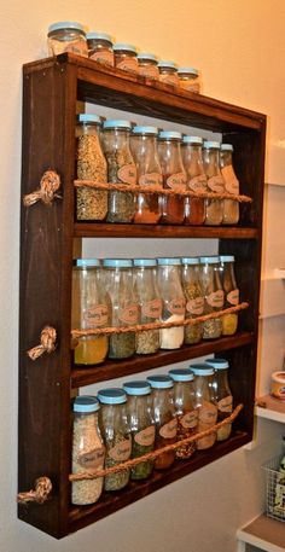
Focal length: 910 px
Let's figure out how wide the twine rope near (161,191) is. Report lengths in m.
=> About 0.01 m.
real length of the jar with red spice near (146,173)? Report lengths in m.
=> I make the jar with red spice near (146,173) about 0.16 m.
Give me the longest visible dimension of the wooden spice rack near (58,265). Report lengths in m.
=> Looks like 0.70 m.
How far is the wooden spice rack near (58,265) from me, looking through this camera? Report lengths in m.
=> I'd say 1.37 m.
